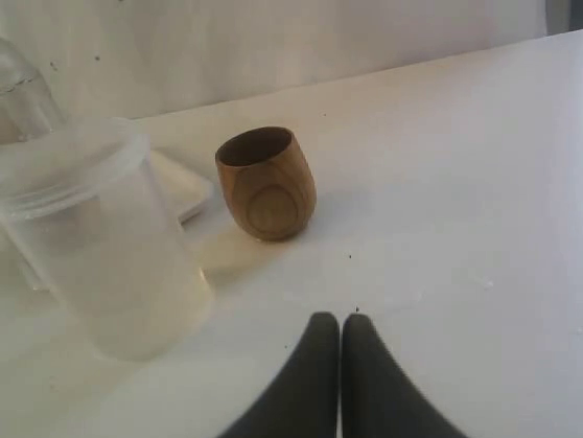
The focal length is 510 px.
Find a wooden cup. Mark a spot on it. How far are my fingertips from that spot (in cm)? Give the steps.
Where the fingertips would meet: pixel (339, 371), depth ≈ 12.0 cm
Wooden cup: pixel (265, 177), depth ≈ 42.1 cm
Forward = object depth - fingertip depth = 42.1 - 12.0 = 30.1 cm
Right of the fingertips ≈ -5.7 cm
Down from the fingertips ≈ -7.4 cm
Total distance = √(forward² + right² + down²) = √(30.1² + (-5.7)² + (-7.4)²) = 31.5 cm
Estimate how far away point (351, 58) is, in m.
0.763
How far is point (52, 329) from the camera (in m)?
0.440
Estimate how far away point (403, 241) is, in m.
0.427
